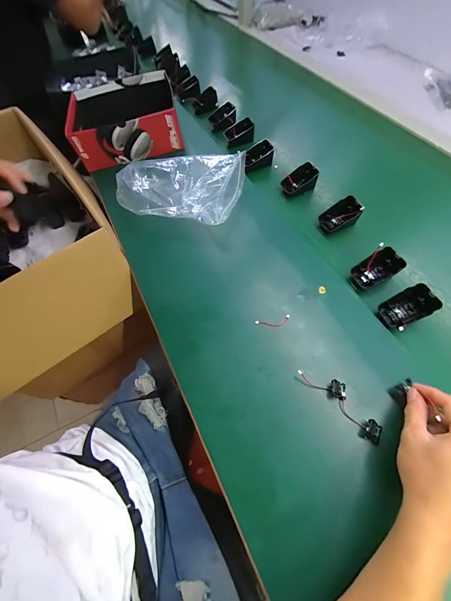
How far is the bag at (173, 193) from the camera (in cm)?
51.3
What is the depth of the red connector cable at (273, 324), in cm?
39.6
